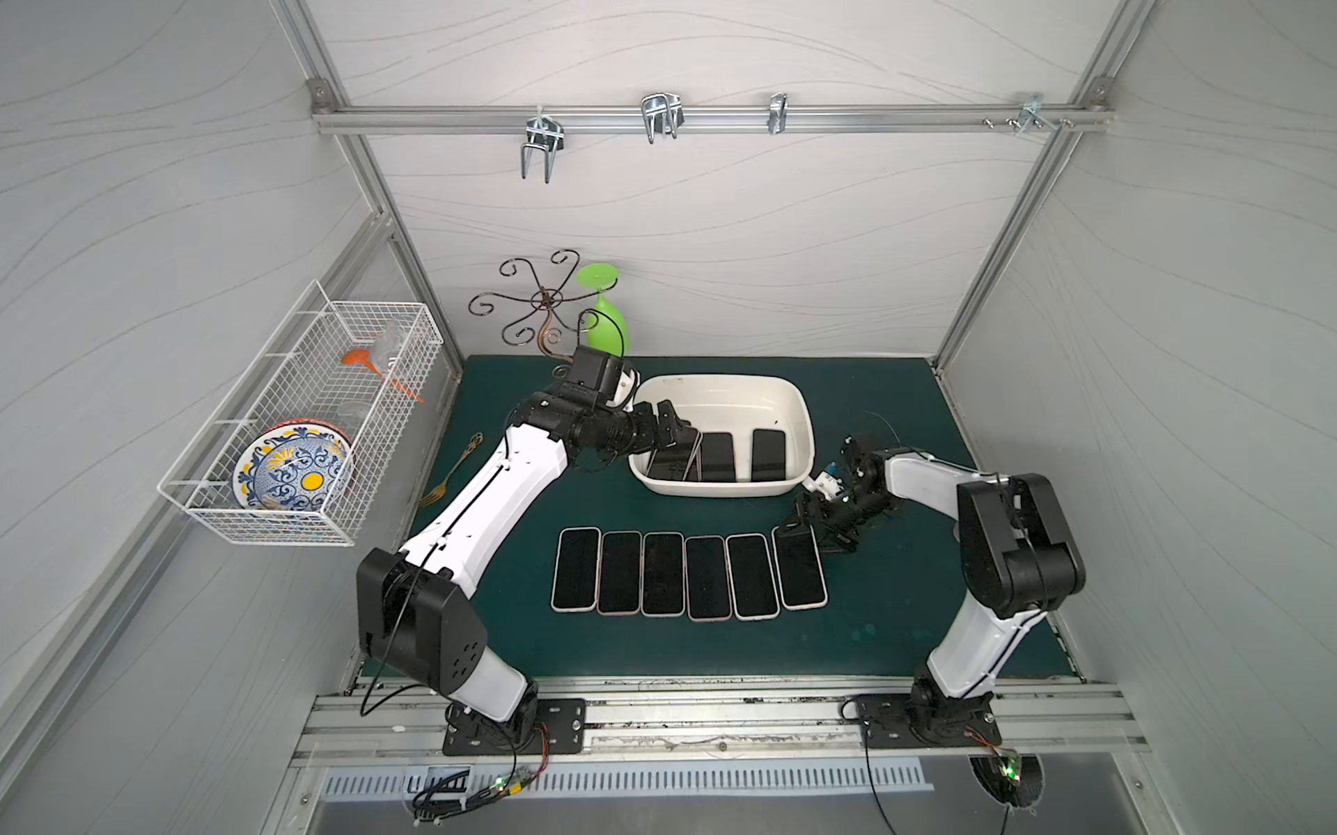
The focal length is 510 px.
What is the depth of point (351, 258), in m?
0.845
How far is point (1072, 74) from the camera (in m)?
0.805
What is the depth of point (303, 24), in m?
0.727
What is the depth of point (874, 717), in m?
0.754
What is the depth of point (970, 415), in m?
1.195
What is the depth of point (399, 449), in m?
0.700
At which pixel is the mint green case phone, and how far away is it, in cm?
(662, 575), 89.0 cm
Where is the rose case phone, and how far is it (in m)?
(621, 554), 0.920 m
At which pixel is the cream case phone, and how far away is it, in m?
(749, 563), 0.904 m
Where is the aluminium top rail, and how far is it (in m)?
(324, 113), 0.779 m
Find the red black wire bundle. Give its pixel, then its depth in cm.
(440, 798), 69.1 cm
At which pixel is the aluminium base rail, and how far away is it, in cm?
(624, 719), 76.2 cm
